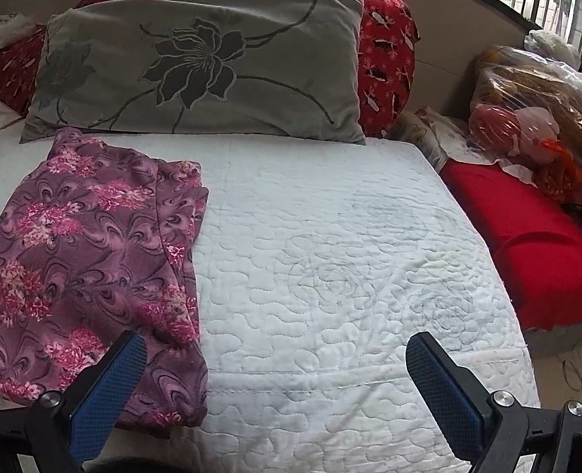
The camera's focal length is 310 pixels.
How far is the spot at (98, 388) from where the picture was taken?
66 mm
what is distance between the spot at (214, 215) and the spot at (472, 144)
686 mm
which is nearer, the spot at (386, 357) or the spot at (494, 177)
The spot at (386, 357)
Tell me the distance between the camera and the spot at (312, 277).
273 mm
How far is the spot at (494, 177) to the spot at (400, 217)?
406 mm
